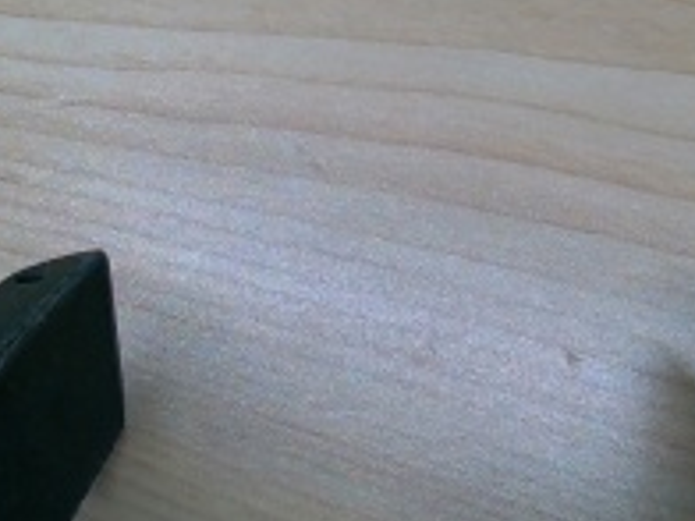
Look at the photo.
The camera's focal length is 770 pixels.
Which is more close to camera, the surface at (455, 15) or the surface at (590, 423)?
The surface at (590, 423)

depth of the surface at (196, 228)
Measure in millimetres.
Approximately 114 millimeters

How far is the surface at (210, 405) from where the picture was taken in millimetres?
Approximately 102 millimeters

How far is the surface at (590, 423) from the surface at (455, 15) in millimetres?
Approximately 74 millimeters

